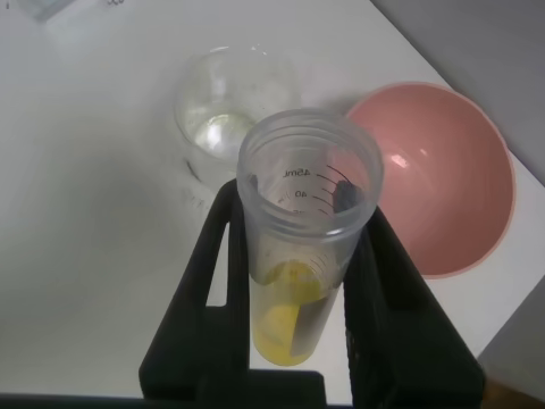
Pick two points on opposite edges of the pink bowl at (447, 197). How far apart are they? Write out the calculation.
Actual size ≈ 14.6 cm
Opposite edges: (411, 83), (474, 265)
Size in the image = √((474 - 411)² + (265 - 83)²) = 193 px
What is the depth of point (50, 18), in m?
0.324
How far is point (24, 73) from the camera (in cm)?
31.5
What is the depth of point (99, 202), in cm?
30.9
